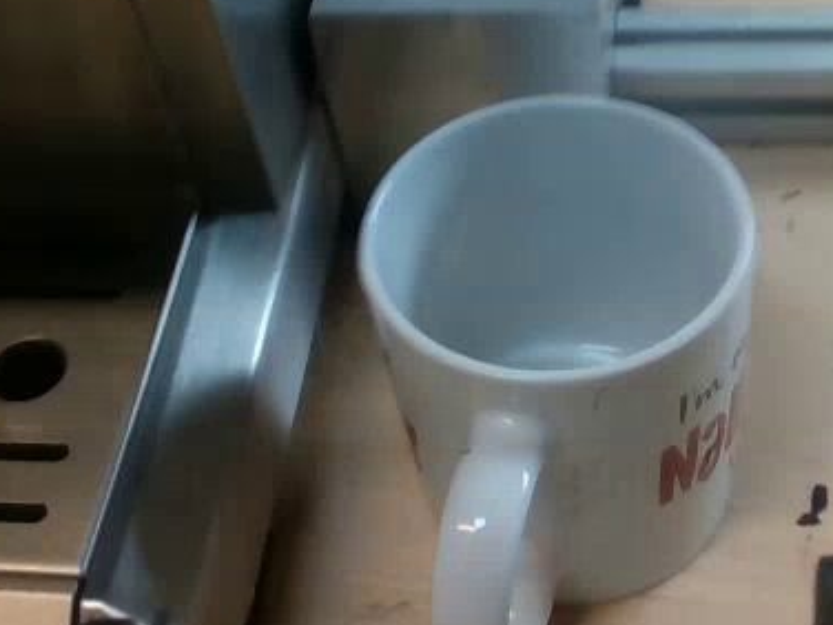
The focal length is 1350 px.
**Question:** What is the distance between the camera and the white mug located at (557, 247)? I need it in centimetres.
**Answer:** 33 cm

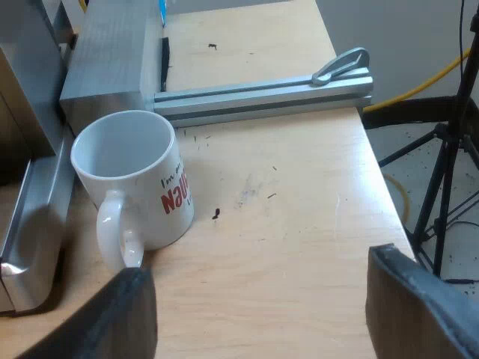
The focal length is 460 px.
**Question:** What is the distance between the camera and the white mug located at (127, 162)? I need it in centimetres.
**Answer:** 41 cm

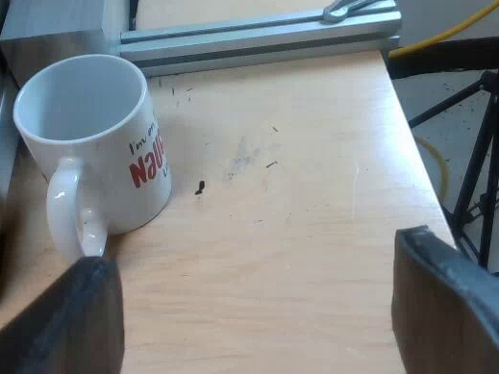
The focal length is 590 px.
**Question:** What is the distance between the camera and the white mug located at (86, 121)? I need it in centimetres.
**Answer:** 41 cm

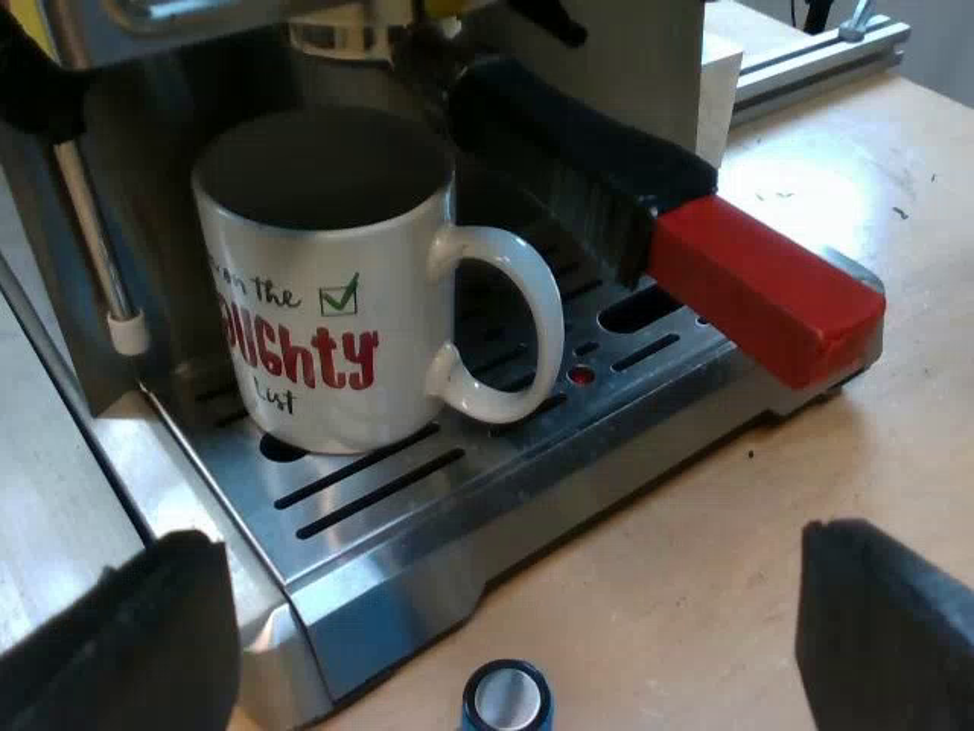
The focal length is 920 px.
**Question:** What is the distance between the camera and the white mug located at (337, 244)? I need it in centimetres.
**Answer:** 27 cm

